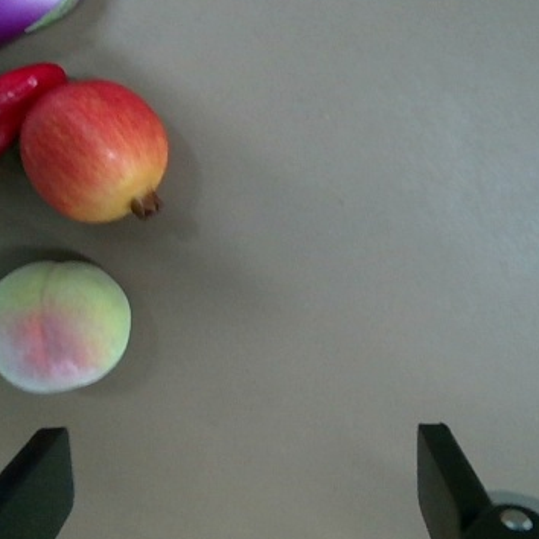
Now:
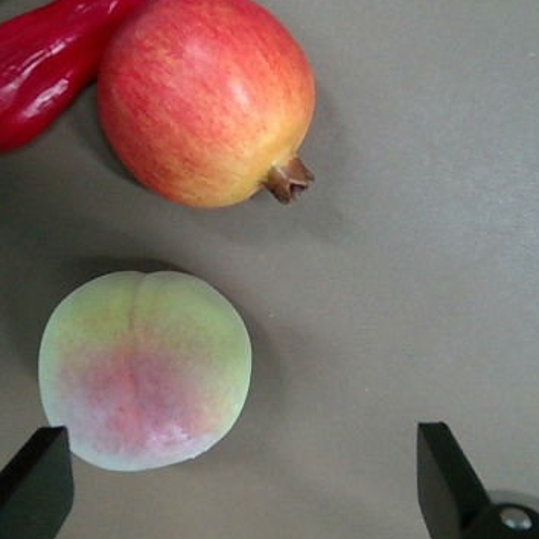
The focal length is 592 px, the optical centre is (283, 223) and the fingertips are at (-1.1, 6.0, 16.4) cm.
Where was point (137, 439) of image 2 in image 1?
[44, 369]
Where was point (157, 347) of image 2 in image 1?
[57, 311]
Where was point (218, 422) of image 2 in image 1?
[98, 360]
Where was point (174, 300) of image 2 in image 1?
[71, 282]
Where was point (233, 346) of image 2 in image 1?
[110, 312]
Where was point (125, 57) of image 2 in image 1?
[34, 128]
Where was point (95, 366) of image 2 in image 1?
[17, 323]
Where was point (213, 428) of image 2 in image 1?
[95, 364]
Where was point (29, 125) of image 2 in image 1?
out of view
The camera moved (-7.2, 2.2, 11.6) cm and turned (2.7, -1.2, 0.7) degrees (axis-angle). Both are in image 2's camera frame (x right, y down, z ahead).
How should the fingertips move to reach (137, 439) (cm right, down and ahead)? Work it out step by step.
Same point in image 1: (44, 369)
Lens distortion: small
Without the rotation = (44, 369) rotated by (-2.7, 1.2, -0.7) degrees = (57, 400)
Shift in x = 57 - 137 = -80 px
Pixels from centre = 57 - 283 = -226 px
Depth = (focal length * move right - pixels from centre * move ahead) / shift = (592 * (-7.2) - (-226) * 11.6) / (-80) = (-4262.4 - (-2621.6)) / (-80) = -1640.8 / (-80) = 20.5 cm
Right of the camera = (x - centre x) * depth / focal length = (137 - 283) * 20.5 / 592 = -5.1 cm
Down from the camera = (y - centre y) * depth / focal length = (439 - 223) * 20.5 / 592 = 7.5 cm
From the fingertips = (right, down, depth) - fingertips = (-5.1, 7.5, 20.5) - (-1.1, 6.0, 16.4) = (-4.0, 1.5, 4.1) cm
Would closing now pinch that exact spot? no
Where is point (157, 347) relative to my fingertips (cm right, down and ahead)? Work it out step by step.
Same point in image 1: (57, 311)
Lens distortion: small
Without the rotation = (57, 311) rotated by (-2.7, 1.2, -0.7) degrees = (71, 342)
Shift in x = 71 - 157 = -86 px
Pixels from centre = 71 - 283 = -212 px
Depth = (focal length * move right - pixels from centre * move ahead) / shift = (592 * (-7.2) - (-212) * 11.6) / (-86) = (-4262.4 - (-2459.2)) / (-86) = -1803.2 / (-86) = 21.0 cm
Right of the camera = (x - centre x) * depth / focal length = (157 - 283) * 21.0 / 592 = -4.5 cm
Down from the camera = (y - centre y) * depth / focal length = (347 - 223) * 21.0 / 592 = 4.4 cm
From the fingertips = (right, down, depth) - fingertips = (-4.5, 4.4, 21.0) - (-1.1, 6.0, 16.4) = (-3.4, -1.6, 4.6) cm
Would closing now pinch that exact spot? no
